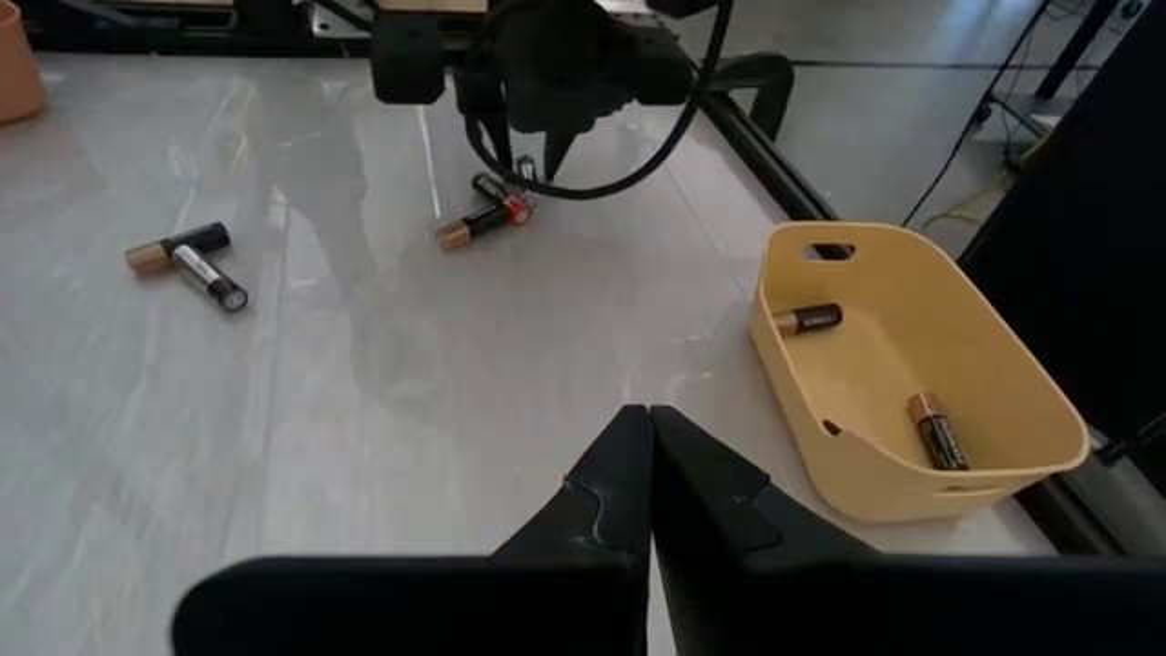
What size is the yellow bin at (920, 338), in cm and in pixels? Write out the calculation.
Real span ≈ 15.7 cm
Edges: (850, 224), (972, 509)
Span in the image = √((972 − 850)² + (509 − 224)²) = 310 px
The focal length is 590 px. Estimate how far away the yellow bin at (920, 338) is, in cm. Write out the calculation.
Distance from the camera = focal length × real span / span in the image = 590 × 15.7 / 310 = 29.9 cm
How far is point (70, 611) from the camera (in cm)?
20.5
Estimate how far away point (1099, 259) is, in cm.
122.1
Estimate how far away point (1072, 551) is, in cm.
26.3
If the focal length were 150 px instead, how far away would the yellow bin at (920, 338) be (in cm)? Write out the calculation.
Distance from the camera = focal length × real span / span in the image = 150 × 15.7 / 310 = 7.6 cm
